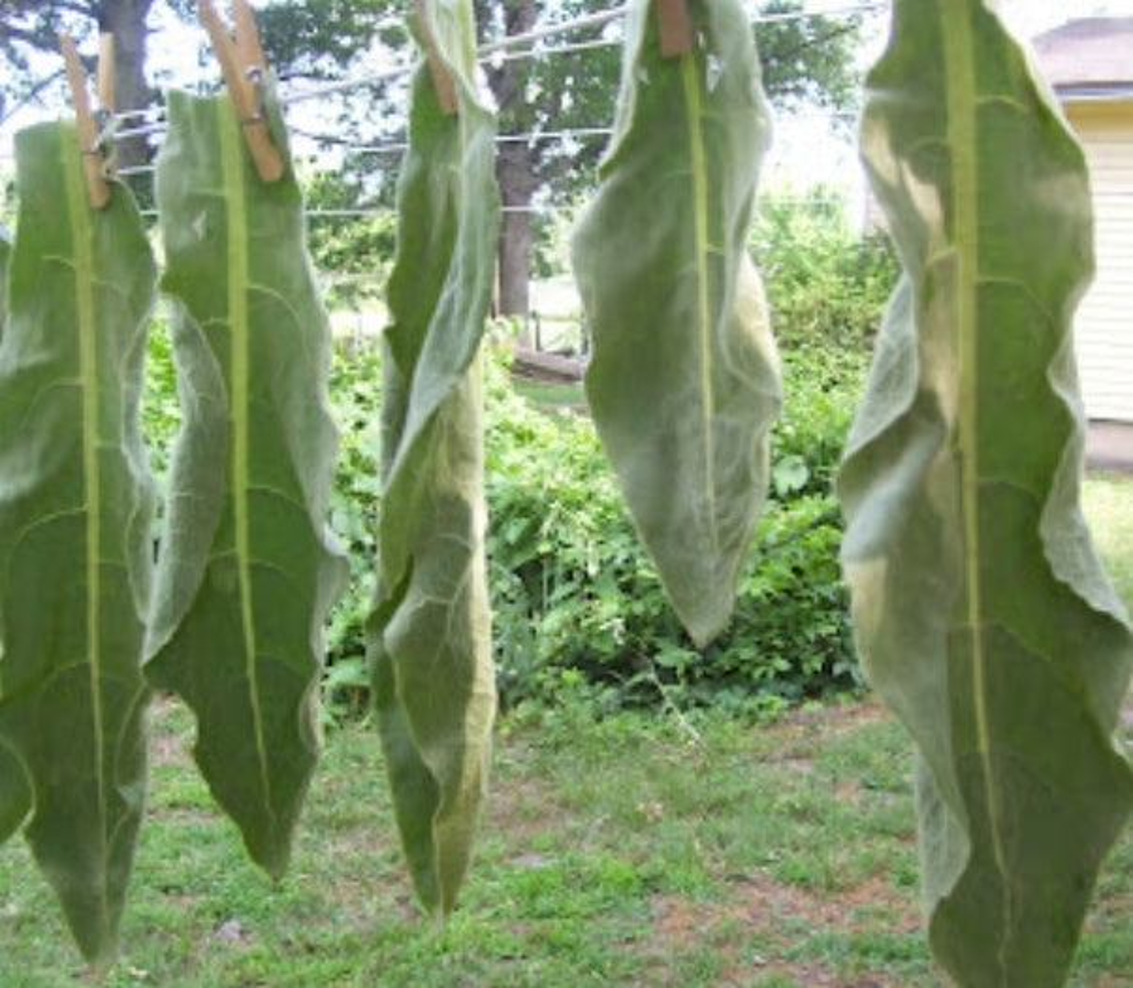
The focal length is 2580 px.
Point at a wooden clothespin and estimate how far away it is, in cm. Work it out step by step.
Position in the image: (89, 115)
Opposite edges: (70, 36), (98, 207)
Apparent span = √((98 - 70)² + (207 - 36)²) = 173 px
Real span ≈ 8.2 cm
Depth = focal length · real span / apparent span = 2580 · 8.2 / 173 = 122.3 cm
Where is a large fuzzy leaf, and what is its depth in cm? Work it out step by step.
Position in the image: (241, 477)
Opposite edges: (224, 98), (270, 872)
Apparent span = √((270 - 224)² + (872 - 98)²) = 775 px
Real span ≈ 35.2 cm
Depth = focal length · real span / apparent span = 2580 · 35.2 / 775 = 117.2 cm
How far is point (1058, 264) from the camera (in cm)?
105.2
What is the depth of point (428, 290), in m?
1.14
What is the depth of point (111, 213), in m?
1.22
